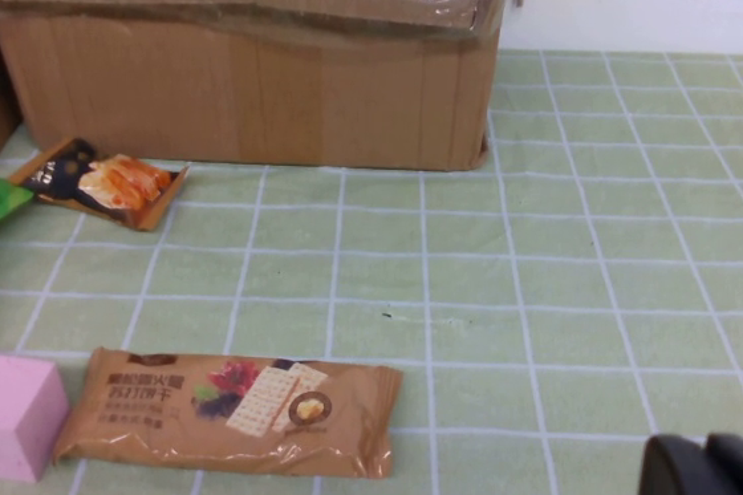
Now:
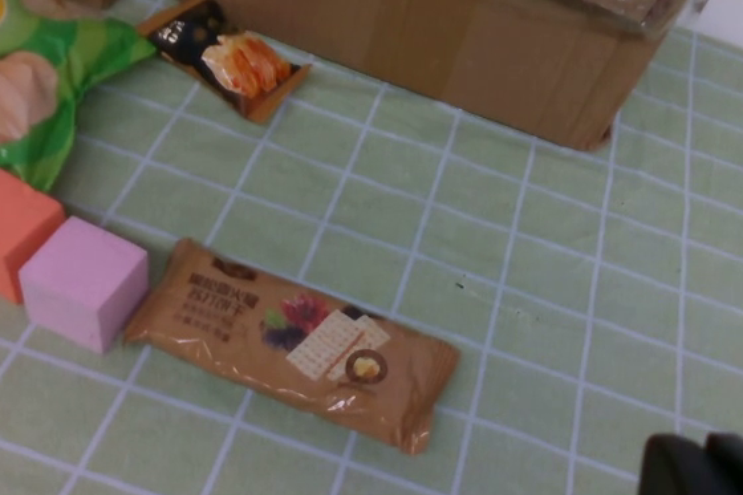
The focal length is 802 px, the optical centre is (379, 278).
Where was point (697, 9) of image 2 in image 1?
[517, 4]
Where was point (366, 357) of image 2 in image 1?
[308, 399]
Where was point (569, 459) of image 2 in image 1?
[542, 439]
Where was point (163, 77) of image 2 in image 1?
[48, 219]
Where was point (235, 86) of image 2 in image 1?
[118, 203]
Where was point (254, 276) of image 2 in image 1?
[174, 359]
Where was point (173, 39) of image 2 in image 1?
[47, 179]
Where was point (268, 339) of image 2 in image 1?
[203, 412]
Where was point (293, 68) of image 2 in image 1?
[173, 175]
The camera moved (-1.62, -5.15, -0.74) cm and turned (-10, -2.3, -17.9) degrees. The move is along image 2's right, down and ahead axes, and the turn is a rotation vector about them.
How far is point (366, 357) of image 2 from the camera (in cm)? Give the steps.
Match in image 1: (308, 399)
Lens distortion: small
Without the rotation = (308, 399) rotated by (10, 2.3, 17.9) degrees = (329, 238)
Parallax in y = 238 - 357 = -119 px
Pixels from centre = 238 - 278 = -40 px
Depth = (focal length * move down - pixels from centre * move ahead) / parallax = (802 * (-5.15) - (-40) * (-0.74)) / (-119) = (-4130.3 - 29.6) / (-119) = -4159.9 / (-119) = 35.0 cm
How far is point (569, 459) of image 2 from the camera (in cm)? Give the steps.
Match in image 1: (542, 439)
Lens distortion: small
Without the rotation = (542, 439) rotated by (10, 2.3, 17.9) degrees = (536, 346)
Parallax in y = 346 - 459 = -113 px
Pixels from centre = 346 - 278 = 68 px
Depth = (focal length * move down - pixels from centre * move ahead) / parallax = (802 * (-5.15) - 68 * (-0.74)) / (-113) = (-4130.3 - (-50.32)) / (-113) = -4079.98 / (-113) = 36.1 cm
